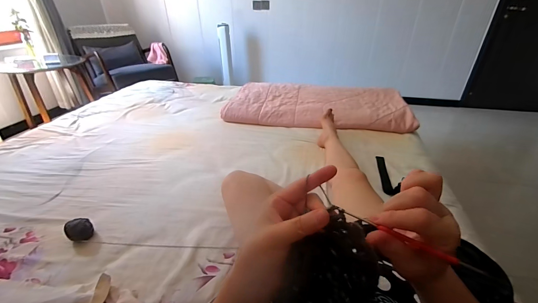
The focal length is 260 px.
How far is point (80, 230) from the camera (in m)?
0.645
